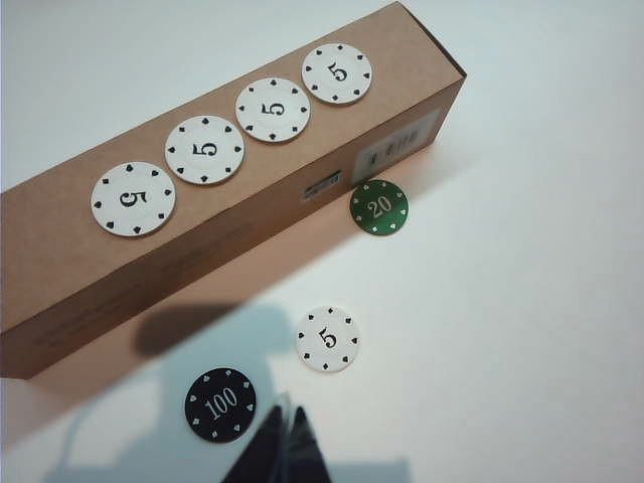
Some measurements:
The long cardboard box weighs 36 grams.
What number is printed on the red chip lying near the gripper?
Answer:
The chip near the gripper is black, not red, and it shows 100.
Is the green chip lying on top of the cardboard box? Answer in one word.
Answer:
No
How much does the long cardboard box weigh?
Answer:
36 grams
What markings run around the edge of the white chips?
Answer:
Small black card suit symbols
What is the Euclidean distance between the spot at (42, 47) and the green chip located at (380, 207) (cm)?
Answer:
26.1 centimeters
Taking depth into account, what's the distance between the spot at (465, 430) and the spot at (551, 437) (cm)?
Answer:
5.1 centimeters
